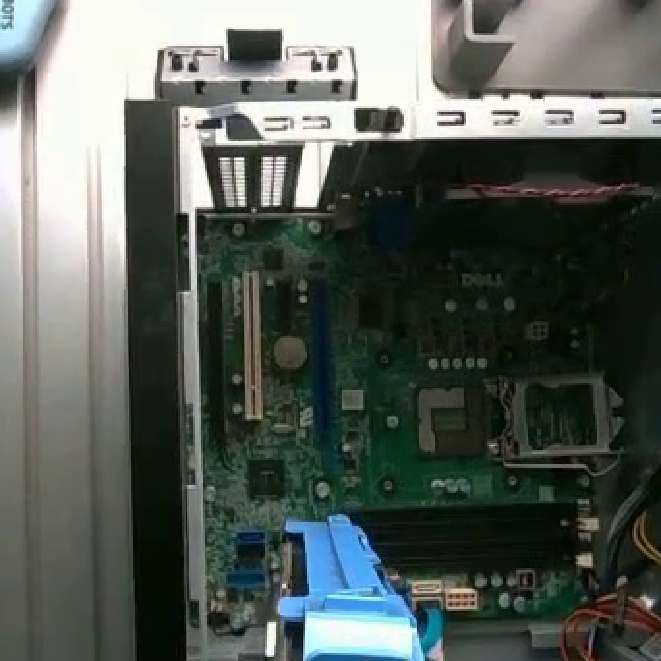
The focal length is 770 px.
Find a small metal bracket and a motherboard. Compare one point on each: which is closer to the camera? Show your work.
Small metal bracket: at (259, 68), depth: about 34.2 cm
Motherboard: at (401, 381), depth: about 45.4 cm
Comparison: 34.2 < 45.4
Answer: small metal bracket
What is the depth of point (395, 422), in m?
0.450
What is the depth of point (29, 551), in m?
0.459
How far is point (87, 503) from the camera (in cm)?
46.1
